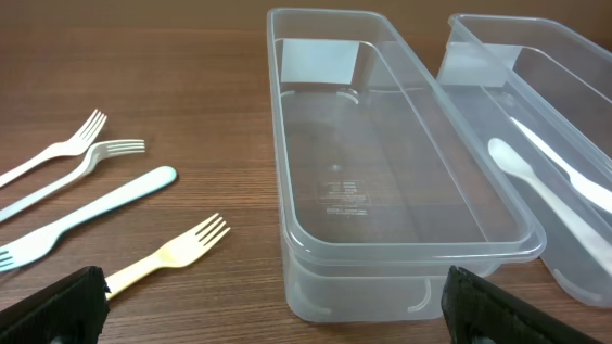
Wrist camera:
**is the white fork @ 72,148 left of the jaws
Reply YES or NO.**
YES

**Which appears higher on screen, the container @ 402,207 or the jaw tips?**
The container @ 402,207

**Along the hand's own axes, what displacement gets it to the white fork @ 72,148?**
Left: 19.8 cm, then down: 6.6 cm, then forward: 23.7 cm

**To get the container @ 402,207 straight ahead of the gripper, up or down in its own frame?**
Down

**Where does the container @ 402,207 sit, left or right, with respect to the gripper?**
Right

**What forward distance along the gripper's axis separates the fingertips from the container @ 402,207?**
19.1 cm

